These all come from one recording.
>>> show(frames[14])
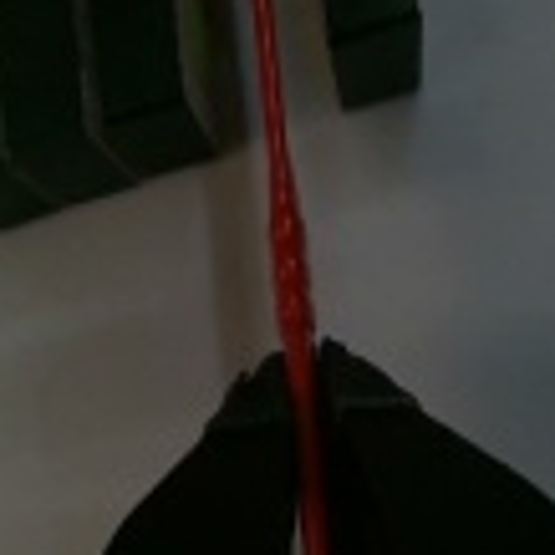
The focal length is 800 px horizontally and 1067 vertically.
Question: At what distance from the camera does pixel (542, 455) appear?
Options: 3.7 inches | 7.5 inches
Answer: 7.5 inches

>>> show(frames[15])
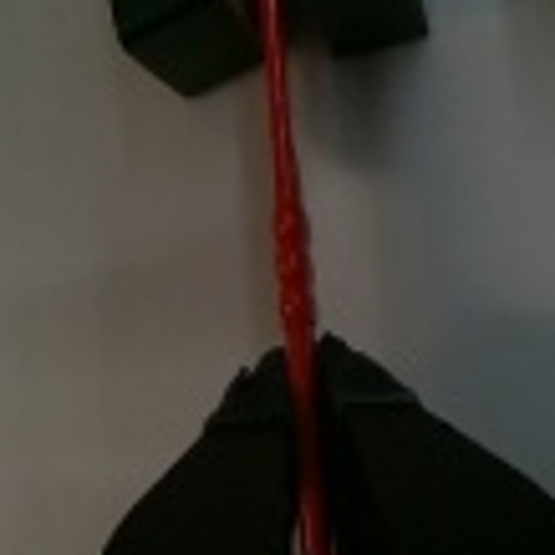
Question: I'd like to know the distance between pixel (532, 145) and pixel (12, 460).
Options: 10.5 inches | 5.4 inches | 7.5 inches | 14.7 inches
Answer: 5.4 inches

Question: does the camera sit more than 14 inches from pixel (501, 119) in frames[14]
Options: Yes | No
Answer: No

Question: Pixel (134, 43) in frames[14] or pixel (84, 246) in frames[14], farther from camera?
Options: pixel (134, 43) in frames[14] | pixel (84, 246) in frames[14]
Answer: pixel (84, 246) in frames[14]

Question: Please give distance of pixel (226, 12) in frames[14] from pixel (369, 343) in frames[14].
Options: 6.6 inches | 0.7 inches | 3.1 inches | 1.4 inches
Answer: 3.1 inches

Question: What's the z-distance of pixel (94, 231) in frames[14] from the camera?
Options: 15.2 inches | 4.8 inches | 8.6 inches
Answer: 8.6 inches

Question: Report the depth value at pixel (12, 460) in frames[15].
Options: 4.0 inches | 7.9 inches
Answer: 7.9 inches

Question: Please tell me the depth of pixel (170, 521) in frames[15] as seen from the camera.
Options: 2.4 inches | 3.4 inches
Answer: 3.4 inches

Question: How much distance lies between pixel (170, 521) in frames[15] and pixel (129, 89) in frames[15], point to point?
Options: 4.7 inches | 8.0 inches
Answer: 4.7 inches

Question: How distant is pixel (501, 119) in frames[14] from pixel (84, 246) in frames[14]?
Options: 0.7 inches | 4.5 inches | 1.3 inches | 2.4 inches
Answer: 4.5 inches

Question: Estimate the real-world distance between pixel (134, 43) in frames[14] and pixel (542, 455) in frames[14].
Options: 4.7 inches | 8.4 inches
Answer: 4.7 inches

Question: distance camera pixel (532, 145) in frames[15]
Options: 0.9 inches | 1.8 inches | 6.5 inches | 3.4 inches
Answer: 6.5 inches

